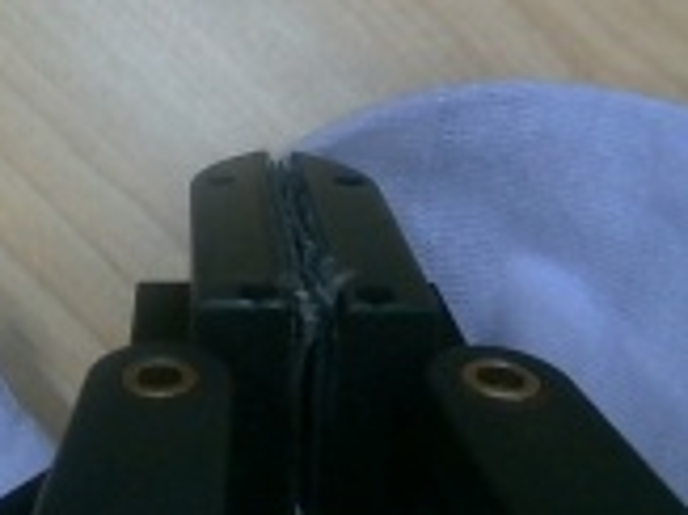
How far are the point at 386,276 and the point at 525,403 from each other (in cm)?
1.7

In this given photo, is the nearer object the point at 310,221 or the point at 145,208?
the point at 310,221

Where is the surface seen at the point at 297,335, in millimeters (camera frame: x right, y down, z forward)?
(-4, 7, 83)

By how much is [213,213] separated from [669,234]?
8.1cm

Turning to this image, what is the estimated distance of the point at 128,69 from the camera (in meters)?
0.14

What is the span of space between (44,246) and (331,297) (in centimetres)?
6.8

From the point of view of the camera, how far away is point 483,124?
12.5cm

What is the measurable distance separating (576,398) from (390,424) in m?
0.01

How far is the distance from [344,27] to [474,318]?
57mm

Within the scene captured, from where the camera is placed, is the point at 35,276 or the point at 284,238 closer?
the point at 284,238

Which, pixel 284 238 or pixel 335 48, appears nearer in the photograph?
pixel 284 238

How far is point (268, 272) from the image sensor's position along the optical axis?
0.08 m

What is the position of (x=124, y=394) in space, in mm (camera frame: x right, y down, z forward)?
(-17, 11, 69)

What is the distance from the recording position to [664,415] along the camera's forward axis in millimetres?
125

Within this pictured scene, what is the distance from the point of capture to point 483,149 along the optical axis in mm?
126

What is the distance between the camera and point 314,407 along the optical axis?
8.4cm

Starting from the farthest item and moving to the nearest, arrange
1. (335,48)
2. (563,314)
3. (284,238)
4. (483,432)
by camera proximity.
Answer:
1. (335,48)
2. (563,314)
3. (284,238)
4. (483,432)

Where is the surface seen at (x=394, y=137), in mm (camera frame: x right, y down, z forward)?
(6, -16, 127)

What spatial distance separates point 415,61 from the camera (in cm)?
15.4

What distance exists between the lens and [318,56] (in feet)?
0.49

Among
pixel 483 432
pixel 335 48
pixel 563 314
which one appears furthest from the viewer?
pixel 335 48

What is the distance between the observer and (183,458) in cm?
6.4
